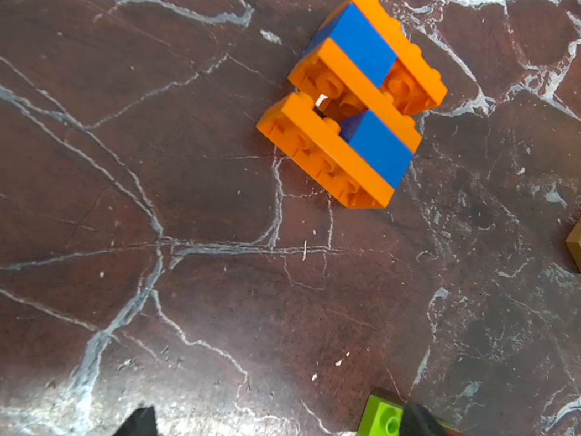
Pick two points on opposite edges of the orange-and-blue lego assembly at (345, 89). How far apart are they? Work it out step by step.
Physical span ≈ 6.7 cm
Edges: (299, 59), (421, 139)
Span in pixels = √((421 − 299)² + (139 − 59)²) = 146 px
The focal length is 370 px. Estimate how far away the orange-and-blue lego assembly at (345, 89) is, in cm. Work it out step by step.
Depth = focal length × physical span ÷ span in pixels = 370 × 6.7 ÷ 146 = 17.0 cm
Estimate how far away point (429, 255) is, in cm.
21.9
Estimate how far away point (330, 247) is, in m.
0.193
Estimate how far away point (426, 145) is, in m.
0.219
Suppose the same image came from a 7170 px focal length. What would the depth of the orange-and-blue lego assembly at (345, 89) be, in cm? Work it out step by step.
Depth = focal length × physical span ÷ span in pixels = 7170 × 6.7 ÷ 146 = 329.0 cm
